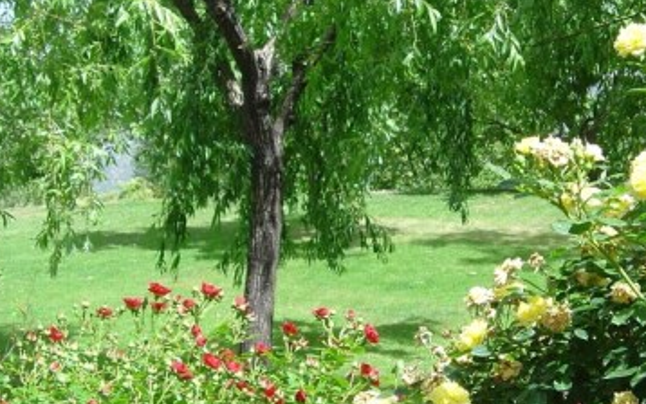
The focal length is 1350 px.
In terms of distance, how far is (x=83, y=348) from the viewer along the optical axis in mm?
4332

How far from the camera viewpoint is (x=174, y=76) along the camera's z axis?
9.87 m

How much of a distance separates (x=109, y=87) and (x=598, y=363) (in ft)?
15.4

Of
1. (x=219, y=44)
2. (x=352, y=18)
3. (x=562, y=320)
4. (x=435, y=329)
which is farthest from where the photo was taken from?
(x=435, y=329)

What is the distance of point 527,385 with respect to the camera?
2.83 m

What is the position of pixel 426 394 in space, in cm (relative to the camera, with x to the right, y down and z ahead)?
(23, 43, 301)

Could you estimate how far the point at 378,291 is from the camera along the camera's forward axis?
15573 mm

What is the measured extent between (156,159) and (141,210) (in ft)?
49.3

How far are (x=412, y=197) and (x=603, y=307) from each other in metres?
23.4

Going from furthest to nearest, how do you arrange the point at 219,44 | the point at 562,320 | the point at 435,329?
the point at 435,329
the point at 219,44
the point at 562,320

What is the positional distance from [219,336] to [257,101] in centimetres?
541

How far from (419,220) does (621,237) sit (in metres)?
19.5

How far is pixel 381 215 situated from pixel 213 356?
755 inches

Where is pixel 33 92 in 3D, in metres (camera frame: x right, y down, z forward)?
(-1.54, -0.58, 7.24)

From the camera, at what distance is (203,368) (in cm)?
408

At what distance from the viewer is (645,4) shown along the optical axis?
8075mm

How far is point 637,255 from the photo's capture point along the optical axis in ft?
9.40

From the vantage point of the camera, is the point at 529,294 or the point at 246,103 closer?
the point at 529,294

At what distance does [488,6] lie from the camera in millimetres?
7803

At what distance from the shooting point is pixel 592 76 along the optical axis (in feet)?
28.6

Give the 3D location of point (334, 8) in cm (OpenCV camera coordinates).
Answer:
(7, -117, 814)

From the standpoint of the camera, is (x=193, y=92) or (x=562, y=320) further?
(x=193, y=92)
